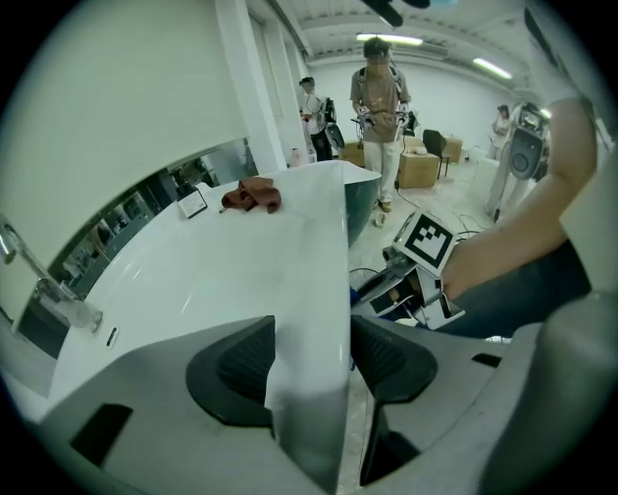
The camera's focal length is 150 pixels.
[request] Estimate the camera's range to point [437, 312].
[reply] The depth at point [437, 312] is 14.9 centimetres.
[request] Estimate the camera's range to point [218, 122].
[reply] The depth at point [218, 122] is 64.0 centimetres.
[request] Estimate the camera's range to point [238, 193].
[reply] The depth at point [238, 193] is 27.9 centimetres.
